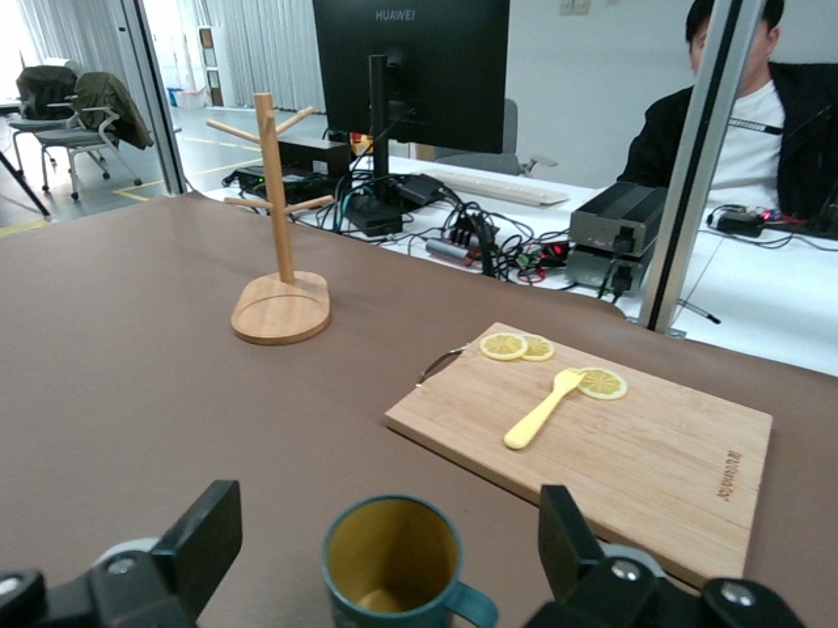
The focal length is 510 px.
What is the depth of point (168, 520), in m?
0.427
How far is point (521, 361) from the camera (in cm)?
60.9
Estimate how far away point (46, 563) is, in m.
0.391
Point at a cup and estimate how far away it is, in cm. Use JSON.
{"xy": [393, 576], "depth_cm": 36.7}
